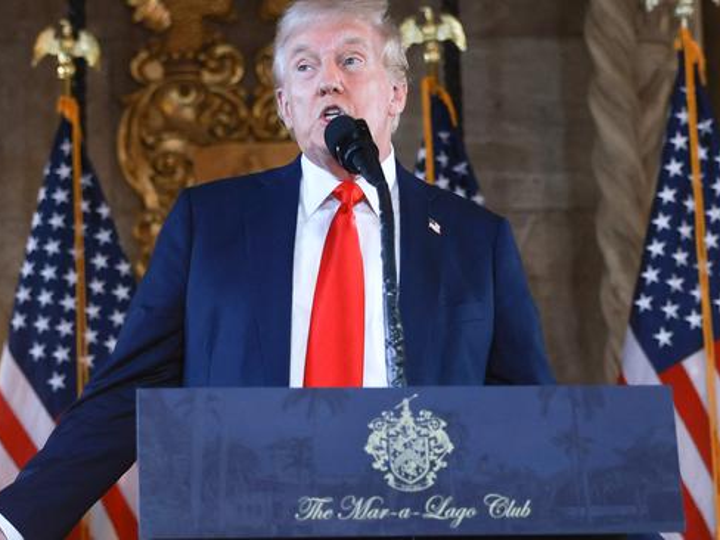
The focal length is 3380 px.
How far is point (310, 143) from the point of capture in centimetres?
580

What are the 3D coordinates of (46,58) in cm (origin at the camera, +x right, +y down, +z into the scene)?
(-123, -83, 1327)

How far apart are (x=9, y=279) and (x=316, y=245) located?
7335 millimetres

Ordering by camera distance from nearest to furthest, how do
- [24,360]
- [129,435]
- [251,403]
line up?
[251,403] → [129,435] → [24,360]

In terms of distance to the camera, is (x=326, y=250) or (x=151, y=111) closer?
(x=326, y=250)

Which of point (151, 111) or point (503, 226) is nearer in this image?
point (503, 226)

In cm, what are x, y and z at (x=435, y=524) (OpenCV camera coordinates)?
(9, 29, 390)

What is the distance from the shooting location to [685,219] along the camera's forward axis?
1192cm

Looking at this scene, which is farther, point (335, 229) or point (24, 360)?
point (24, 360)

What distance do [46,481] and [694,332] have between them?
6.52 meters

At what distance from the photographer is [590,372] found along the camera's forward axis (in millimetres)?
13260

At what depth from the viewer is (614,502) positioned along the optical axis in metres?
3.94

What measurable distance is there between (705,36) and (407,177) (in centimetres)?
815

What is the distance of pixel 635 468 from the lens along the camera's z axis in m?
3.97

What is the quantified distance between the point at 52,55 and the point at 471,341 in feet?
24.1

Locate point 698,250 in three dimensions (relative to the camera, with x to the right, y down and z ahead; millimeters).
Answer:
(1176, -69, 11730)

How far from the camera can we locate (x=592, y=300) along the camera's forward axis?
13409mm

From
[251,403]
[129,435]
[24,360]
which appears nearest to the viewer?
[251,403]

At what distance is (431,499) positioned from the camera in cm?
392

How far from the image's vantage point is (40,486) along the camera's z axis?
5268mm

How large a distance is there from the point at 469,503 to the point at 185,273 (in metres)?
1.91

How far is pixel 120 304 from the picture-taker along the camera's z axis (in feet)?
39.9

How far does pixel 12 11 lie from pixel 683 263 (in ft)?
10.5
